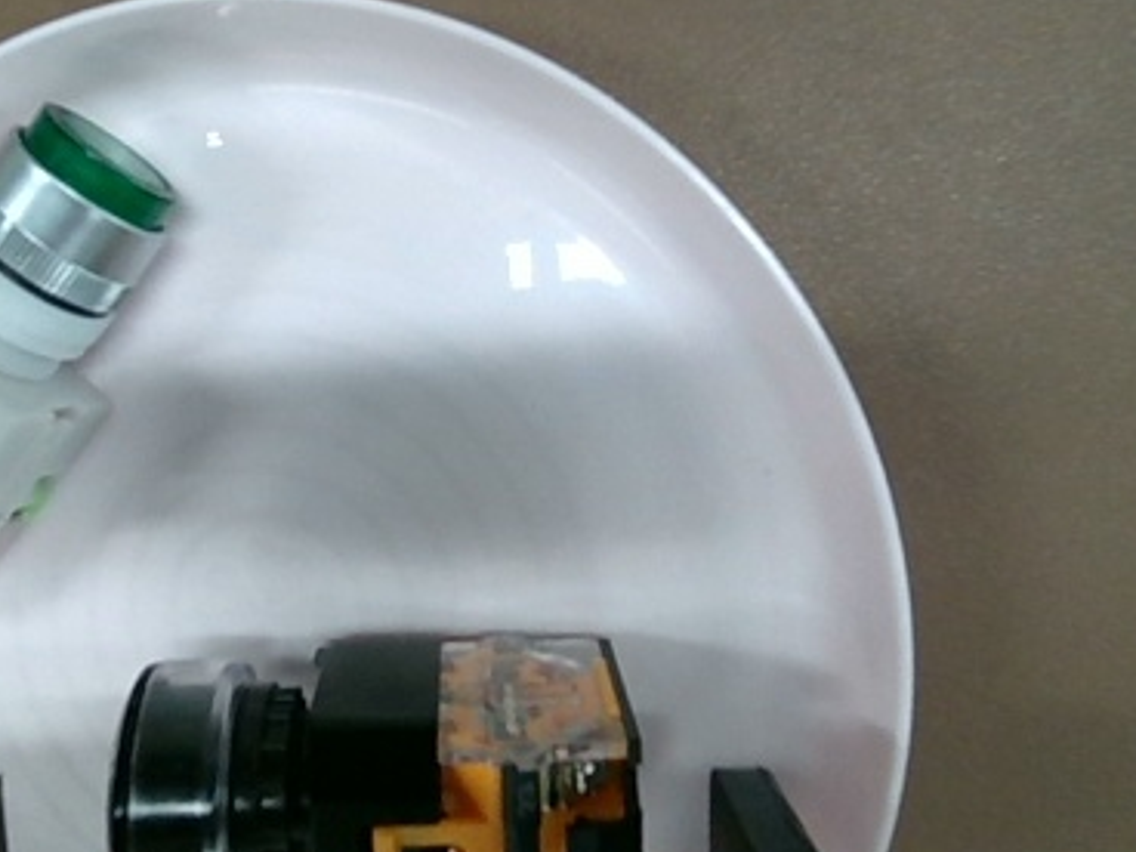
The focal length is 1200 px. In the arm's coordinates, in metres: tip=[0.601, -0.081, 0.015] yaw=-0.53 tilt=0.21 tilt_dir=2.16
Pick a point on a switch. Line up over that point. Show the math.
Switch: at (368, 825)
Going straight down, the gripper lands at: (357, 794)
Offset right in the picture: about 0.006 m
Offset up in the picture: about 0.002 m
Picture right, in the arm's axes = (cos(yaw), sin(yaw)) = (cos(-0.53), sin(-0.53)) = (0.863, -0.506)
Picture up, in the arm's axes = (-sin(yaw), cos(yaw)) = (0.506, 0.863)
Move = offset right * picture right + offset up * picture up = 0.006 * (0.863, -0.506) + 0.002 * (0.506, 0.863) = (0.006, -0.001) m
New position = tip + move = (0.601, -0.081) + (0.006, -0.001) = (0.607, -0.082) m
Distance to move = sqrt(0.006^2 + (-0.001)^2) = 0.006 m
Lined up before moving (within 0.02 m)? 0.006 < 0.02, so yes
